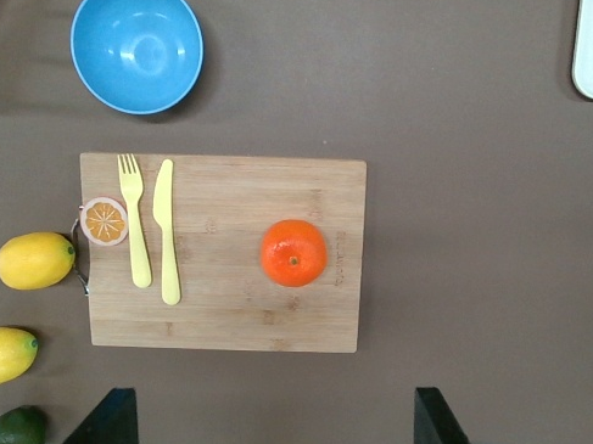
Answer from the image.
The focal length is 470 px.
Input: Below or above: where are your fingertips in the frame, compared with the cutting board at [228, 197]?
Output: below
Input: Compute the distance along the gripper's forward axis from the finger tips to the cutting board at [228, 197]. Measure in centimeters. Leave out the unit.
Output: 38.9
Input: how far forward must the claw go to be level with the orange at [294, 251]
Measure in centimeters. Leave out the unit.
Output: 33.6
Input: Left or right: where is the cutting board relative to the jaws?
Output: left
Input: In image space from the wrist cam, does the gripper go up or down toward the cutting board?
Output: up
